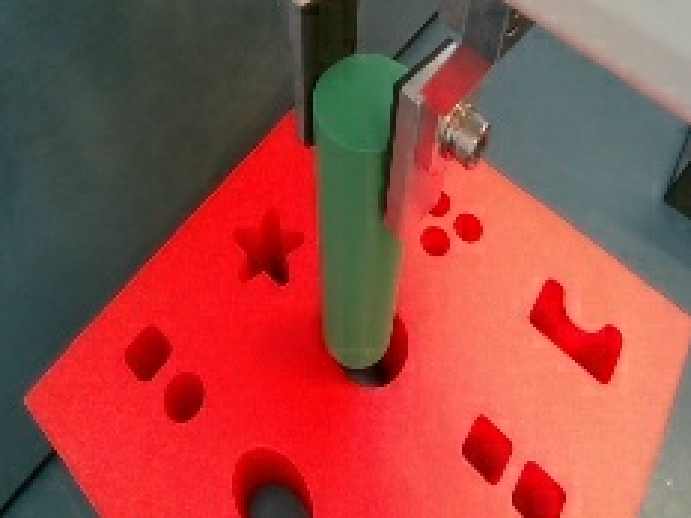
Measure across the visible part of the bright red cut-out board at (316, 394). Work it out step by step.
Real span ~ 25.8 cm
Opposite edges: (83, 335), (646, 478)
Span in pixels = sqrt((646 - 83)**2 + (478 - 335)**2) = 581 px
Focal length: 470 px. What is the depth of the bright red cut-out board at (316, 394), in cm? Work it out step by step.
Distance from the camera = focal length * real span / span in pixels = 470 * 25.8 / 581 = 20.9 cm
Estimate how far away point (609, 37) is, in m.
0.061
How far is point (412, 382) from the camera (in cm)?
21.4
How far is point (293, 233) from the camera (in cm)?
24.9
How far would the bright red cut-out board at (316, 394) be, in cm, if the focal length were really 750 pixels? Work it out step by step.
Distance from the camera = focal length * real span / span in pixels = 750 * 25.8 / 581 = 33.3 cm
